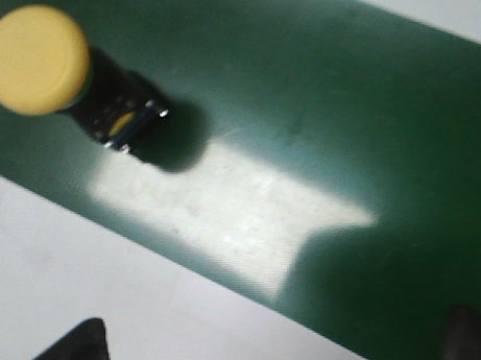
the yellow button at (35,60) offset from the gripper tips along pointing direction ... 75 millimeters.
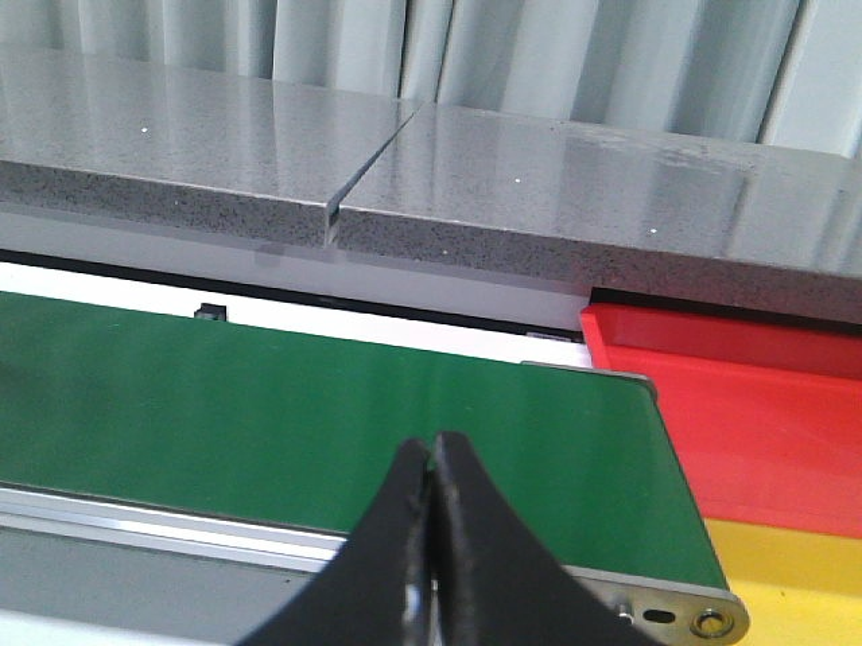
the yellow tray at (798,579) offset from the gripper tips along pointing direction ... 175 millimeters.
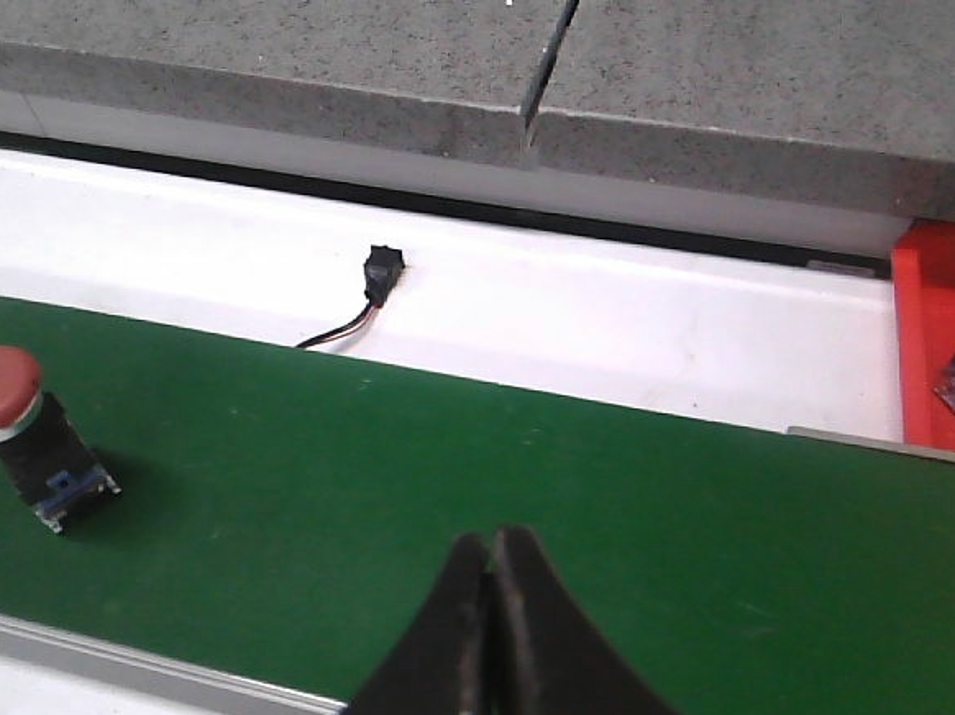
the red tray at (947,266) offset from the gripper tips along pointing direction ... 354 millimeters.
